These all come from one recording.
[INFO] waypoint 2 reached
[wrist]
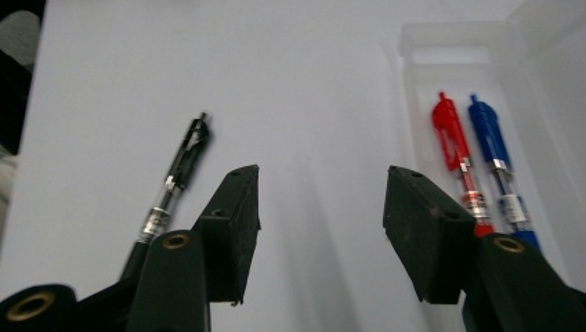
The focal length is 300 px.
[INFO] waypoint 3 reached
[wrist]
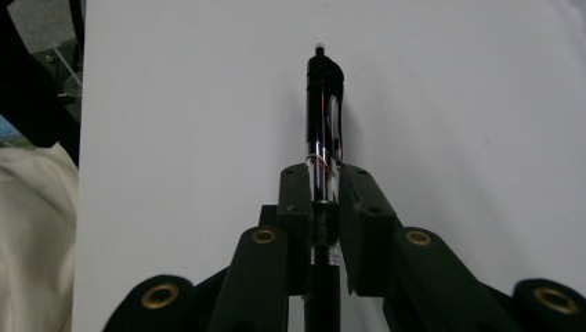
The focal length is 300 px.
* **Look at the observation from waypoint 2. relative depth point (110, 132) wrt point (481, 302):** 15.7 cm
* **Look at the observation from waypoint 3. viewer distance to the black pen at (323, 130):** 10.7 cm
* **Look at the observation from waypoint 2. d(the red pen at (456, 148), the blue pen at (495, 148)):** 2.2 cm
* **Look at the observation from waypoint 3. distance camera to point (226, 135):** 15.5 cm
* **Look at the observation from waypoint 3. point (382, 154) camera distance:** 14.3 cm
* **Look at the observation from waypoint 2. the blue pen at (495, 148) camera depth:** 18.2 cm
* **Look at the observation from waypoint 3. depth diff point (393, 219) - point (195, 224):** -6.7 cm
